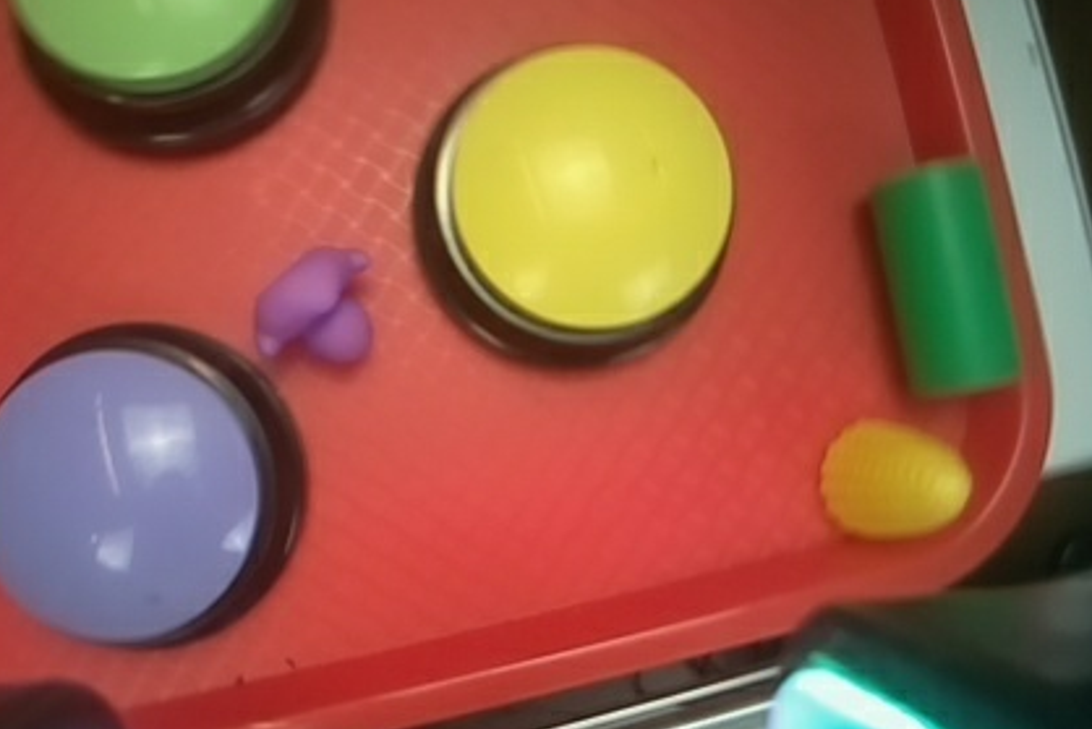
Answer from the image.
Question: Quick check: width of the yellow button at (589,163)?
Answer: About 2.8 inches

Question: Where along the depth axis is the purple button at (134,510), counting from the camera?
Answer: About 8.1 inches

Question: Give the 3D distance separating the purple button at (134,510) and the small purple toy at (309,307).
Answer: About 2.5 inches

